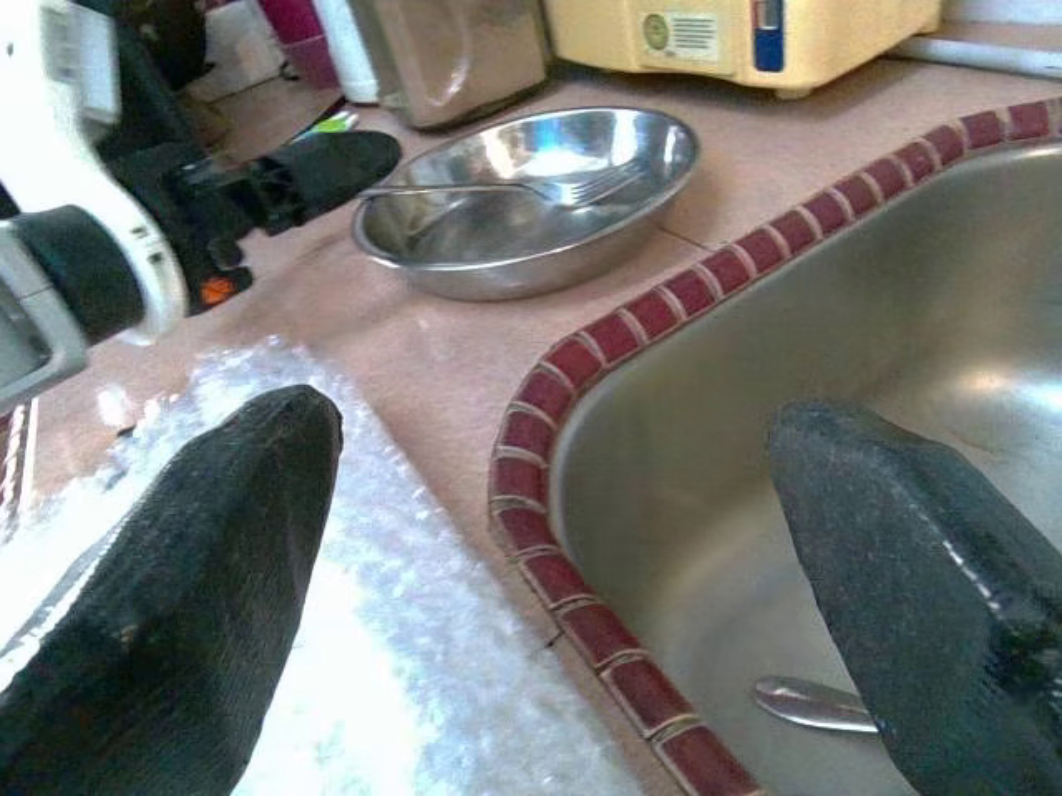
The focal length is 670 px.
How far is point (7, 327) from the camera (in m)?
0.205
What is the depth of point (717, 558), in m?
0.328
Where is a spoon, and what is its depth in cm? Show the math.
Pixel: (815, 703)
Endpoints: (810, 728), (822, 683)
Span in the image = sqrt((822 - 810)^2 + (728 - 683)^2) = 47 px
Real span: about 2.0 cm
Depth = focal length * real span / span in the image = 670 * 2.0 / 47 = 28.5 cm
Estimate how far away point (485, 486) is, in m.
0.207
